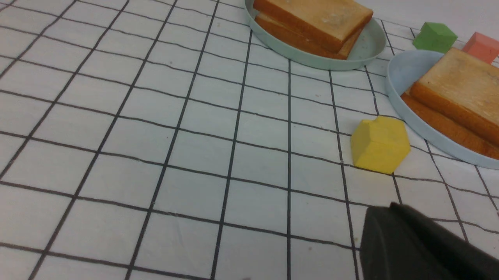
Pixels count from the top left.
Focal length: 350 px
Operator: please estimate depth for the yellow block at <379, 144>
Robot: ~30.1 cm
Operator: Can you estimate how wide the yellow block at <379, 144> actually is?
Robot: ~5.7 cm
